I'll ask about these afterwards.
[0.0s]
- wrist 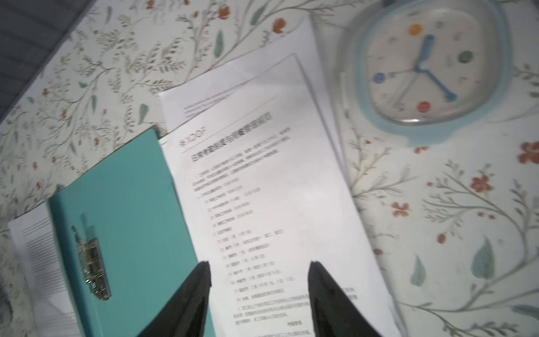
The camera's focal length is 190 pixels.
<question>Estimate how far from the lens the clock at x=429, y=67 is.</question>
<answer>About 133 mm.</answer>
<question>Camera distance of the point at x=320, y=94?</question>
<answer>About 190 mm.</answer>
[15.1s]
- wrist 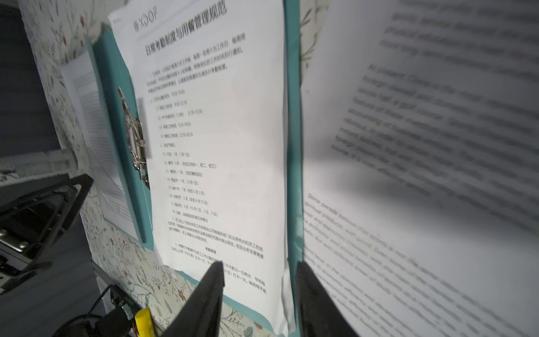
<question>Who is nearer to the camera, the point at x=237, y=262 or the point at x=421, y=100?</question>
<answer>The point at x=421, y=100.</answer>
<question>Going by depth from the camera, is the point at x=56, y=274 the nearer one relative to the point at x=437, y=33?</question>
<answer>No.</answer>
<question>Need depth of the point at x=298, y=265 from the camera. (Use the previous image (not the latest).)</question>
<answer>About 204 mm.</answer>
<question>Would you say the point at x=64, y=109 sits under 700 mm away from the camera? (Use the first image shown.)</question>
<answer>Yes.</answer>
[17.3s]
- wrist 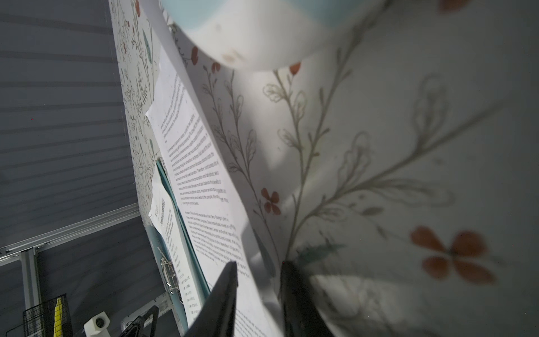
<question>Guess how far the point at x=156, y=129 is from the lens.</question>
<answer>About 236 mm.</answer>
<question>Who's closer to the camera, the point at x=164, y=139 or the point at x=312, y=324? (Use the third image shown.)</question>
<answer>The point at x=312, y=324.</answer>
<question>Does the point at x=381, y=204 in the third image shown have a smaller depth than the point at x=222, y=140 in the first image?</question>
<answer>Yes.</answer>
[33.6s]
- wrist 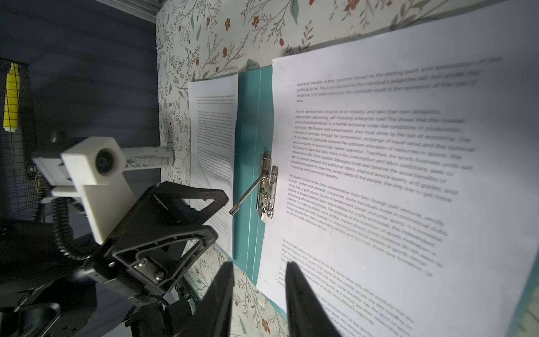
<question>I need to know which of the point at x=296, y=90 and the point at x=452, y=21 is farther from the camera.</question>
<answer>The point at x=296, y=90.</answer>
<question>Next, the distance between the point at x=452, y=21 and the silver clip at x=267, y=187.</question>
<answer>About 214 mm.</answer>
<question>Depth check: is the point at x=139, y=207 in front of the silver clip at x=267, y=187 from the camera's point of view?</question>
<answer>Yes.</answer>
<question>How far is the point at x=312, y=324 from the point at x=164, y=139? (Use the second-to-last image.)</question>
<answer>About 216 mm.</answer>
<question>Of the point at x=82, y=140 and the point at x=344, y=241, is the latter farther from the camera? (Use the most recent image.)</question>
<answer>Yes.</answer>
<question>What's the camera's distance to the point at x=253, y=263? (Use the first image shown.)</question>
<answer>About 223 mm.</answer>
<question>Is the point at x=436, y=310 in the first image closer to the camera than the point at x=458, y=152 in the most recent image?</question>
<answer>No.</answer>
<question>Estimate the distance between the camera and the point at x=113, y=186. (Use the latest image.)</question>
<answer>About 178 mm.</answer>
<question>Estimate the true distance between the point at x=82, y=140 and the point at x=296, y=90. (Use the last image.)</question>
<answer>About 206 mm.</answer>
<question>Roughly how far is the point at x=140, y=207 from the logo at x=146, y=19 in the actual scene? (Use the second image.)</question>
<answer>About 245 mm.</answer>
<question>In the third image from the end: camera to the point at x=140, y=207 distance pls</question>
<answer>About 306 mm.</answer>
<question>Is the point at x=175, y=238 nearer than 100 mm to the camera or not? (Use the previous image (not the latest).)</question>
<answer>No.</answer>
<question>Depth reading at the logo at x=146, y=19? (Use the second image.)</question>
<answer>About 188 mm.</answer>
